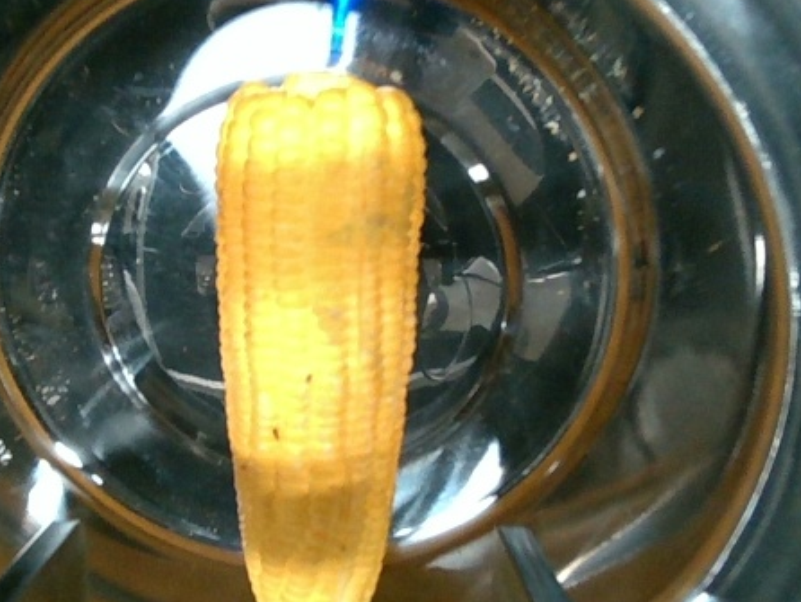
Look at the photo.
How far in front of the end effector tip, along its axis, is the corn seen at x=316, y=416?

0.005 m

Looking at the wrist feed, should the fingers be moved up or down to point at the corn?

Up

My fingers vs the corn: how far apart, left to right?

0.005 m to the right

